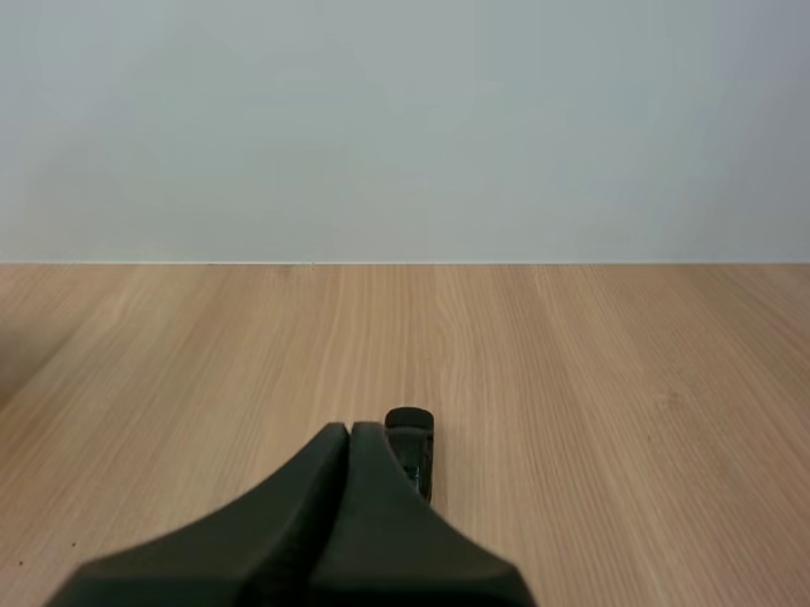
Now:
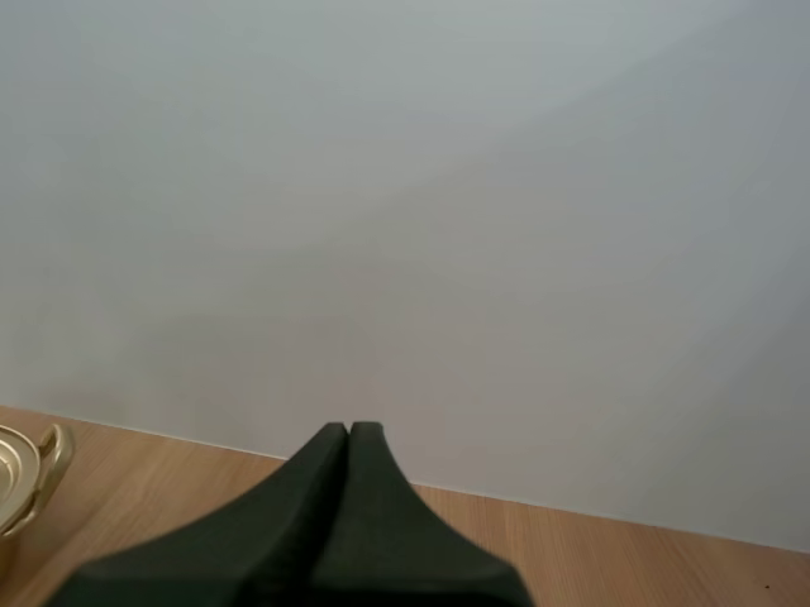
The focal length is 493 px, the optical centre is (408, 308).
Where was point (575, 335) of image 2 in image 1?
[600, 21]
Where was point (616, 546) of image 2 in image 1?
[667, 290]
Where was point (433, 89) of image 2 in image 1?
out of view
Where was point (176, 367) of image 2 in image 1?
[119, 172]
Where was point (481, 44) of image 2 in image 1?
out of view
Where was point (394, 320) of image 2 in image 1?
[363, 46]
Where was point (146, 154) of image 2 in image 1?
out of view
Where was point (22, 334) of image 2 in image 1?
out of view
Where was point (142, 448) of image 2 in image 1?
[112, 277]
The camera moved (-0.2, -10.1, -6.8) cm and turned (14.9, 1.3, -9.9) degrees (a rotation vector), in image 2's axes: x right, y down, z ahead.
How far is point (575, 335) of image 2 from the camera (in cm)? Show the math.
Same point in image 1: (600, 21)
Lens distortion: small
Without the rotation = (600, 21) rotated by (-14.9, -1.3, 9.9) degrees = (601, 205)
Shift in y = 205 - 335 = -130 px
Pixels from centre = 205 - 308 = -103 px
Depth = (focal length * move down - pixels from centre * move ahead) / shift = (493 * (-10.1) - (-103) * (-6.8)) / (-130) = (-4979.3 - 700.4) / (-130) = -5679.7 / (-130) = 43.7 cm
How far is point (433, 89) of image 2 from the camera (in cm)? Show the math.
Same point in image 1: out of view, so can't triangulate
Depth ≈ 36.3 cm
